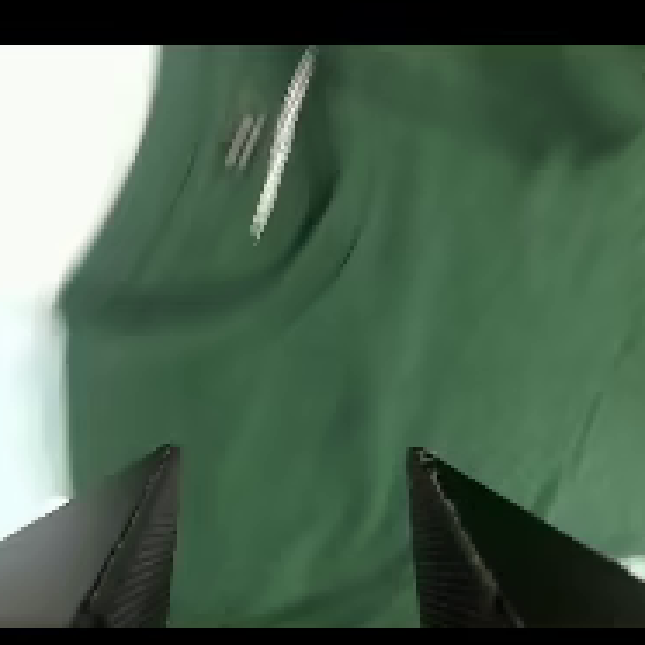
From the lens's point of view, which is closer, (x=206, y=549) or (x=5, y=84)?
(x=5, y=84)

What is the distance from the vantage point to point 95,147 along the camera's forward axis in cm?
26.0

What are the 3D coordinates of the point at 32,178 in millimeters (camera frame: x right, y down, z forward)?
(-87, -44, 252)

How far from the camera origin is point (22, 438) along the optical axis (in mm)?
283

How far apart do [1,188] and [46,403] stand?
7.6 cm

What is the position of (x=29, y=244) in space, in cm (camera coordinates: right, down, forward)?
(-9.1, -2.4, 25.9)

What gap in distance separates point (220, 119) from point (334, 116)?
47 millimetres

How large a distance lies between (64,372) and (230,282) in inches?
2.67

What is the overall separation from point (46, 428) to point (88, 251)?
0.213ft

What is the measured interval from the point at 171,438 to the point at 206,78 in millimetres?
133

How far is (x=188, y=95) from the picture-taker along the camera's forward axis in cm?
27.1

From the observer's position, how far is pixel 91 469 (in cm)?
30.3

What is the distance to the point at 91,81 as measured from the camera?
25.4 centimetres

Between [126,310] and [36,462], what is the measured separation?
6.3 centimetres

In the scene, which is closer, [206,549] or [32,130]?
[32,130]

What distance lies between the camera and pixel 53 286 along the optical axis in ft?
0.881

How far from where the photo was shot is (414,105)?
325 mm

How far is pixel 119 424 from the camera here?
0.993 ft

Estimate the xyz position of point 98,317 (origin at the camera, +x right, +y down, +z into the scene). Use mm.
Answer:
(-76, -2, 281)

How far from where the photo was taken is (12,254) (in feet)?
0.844
